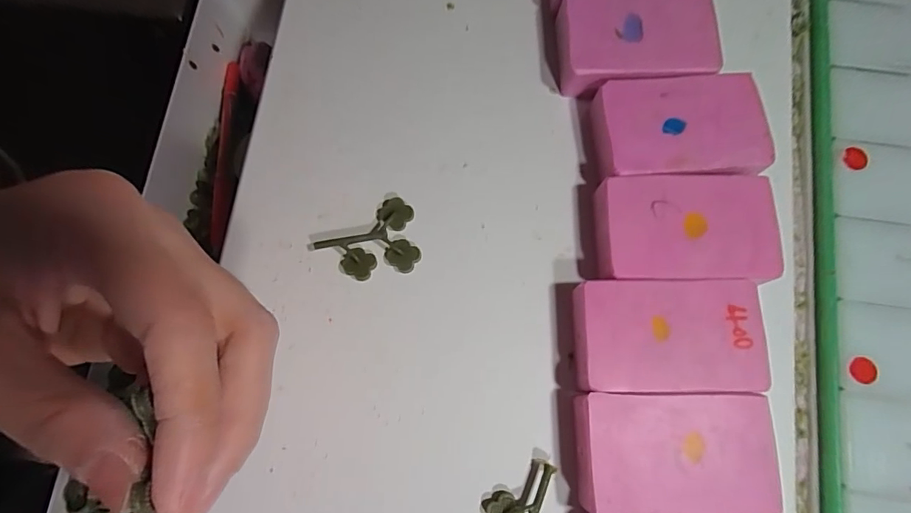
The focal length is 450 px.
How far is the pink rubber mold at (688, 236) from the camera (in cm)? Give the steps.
Edges: (594, 228), (780, 230)
True size ≈ 7.9 cm
Size in pixels = sqrt((780 - 594)^2 + (230 - 228)^2) = 186 px
Depth = focal length * true size / size in pixels = 450 * 7.9 / 186 = 19.1 cm
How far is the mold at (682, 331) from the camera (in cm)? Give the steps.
Edges: (574, 337), (766, 337)
True size ≈ 7.8 cm
Size in pixels = 766 - 574 = 192 px
Depth = focal length * true size / size in pixels = 450 * 7.8 / 192 = 18.3 cm
